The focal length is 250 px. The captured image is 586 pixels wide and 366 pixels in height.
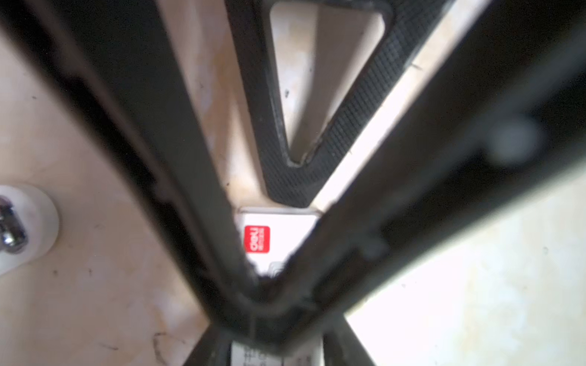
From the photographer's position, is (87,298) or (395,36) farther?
(87,298)

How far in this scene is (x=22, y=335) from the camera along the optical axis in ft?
0.298

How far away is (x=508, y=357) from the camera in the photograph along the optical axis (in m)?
0.110

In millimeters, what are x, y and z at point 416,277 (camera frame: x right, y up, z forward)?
(49, -35, 105)

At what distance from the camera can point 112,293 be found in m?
0.093

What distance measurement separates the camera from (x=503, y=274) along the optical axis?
4.25 inches

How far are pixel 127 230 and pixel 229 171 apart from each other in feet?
0.146

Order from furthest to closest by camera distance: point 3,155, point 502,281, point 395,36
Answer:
point 502,281
point 3,155
point 395,36

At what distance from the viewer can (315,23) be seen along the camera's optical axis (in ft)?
0.309

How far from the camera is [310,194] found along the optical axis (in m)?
0.089

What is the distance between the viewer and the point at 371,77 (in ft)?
0.234

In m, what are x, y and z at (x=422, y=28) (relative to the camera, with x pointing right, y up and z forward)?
(0.032, 0.037, 0.065)

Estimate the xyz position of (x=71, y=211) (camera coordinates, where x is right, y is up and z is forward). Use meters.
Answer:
(-0.084, -0.010, 0.090)

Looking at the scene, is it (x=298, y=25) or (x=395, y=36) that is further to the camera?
(x=298, y=25)

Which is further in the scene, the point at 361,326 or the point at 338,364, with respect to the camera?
the point at 361,326

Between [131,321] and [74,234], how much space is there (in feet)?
0.125

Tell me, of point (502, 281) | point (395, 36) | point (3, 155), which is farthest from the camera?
point (502, 281)

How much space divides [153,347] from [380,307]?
9.0 cm

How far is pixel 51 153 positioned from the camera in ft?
0.290

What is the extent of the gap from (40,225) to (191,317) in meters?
0.061

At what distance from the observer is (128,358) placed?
0.312 ft

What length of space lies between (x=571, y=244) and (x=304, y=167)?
0.117 metres

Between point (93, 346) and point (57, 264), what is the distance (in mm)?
33
